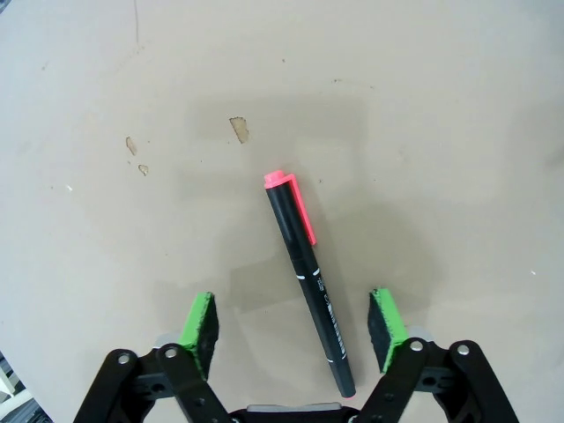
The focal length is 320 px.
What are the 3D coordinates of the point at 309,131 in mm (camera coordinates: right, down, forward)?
(12, -36, 132)

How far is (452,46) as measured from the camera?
11.2cm

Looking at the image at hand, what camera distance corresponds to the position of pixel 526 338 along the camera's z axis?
0.461 feet

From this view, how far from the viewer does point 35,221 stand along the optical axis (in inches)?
6.78

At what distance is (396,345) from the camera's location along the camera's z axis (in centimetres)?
10.5

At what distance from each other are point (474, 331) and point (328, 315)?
0.278ft

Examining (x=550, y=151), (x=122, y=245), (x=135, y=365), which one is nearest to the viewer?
(x=135, y=365)

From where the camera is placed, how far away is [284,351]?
0.164m

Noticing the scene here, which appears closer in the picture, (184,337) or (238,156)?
(184,337)

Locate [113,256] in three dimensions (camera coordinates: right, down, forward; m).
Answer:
(-0.097, 0.023, 0.166)

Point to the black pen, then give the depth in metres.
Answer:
(303, 263), 0.140 metres

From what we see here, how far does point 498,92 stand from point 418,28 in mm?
46

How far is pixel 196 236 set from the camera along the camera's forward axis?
0.504 feet

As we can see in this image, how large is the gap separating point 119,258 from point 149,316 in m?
0.039

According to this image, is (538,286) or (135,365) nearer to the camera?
(135,365)

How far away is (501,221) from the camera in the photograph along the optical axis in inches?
5.04

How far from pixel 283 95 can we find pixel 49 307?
0.735 feet

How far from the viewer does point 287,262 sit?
150 millimetres
